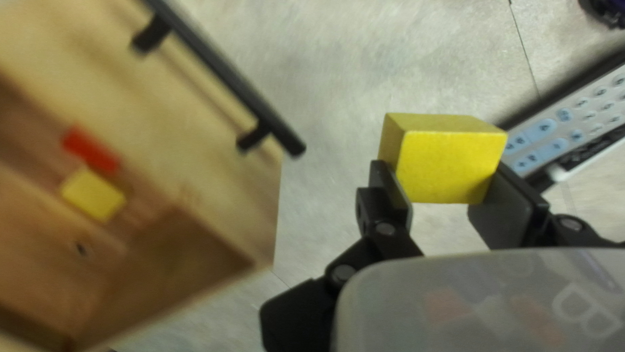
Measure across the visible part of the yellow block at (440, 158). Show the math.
True size ≈ 5.0 cm
Edges: (378, 156), (499, 161)
Size in the image = √((499 - 378)² + (161 - 156)²) = 121 px
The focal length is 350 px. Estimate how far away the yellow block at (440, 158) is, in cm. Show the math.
Distance = focal length × true size / size in the image = 350 × 5.0 / 121 = 14.5 cm
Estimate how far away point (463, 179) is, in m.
0.143
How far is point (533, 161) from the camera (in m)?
0.281
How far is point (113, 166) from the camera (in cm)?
30.2
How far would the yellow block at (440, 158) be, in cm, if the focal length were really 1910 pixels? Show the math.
Distance = focal length × true size / size in the image = 1910 × 5.0 / 121 = 78.9 cm
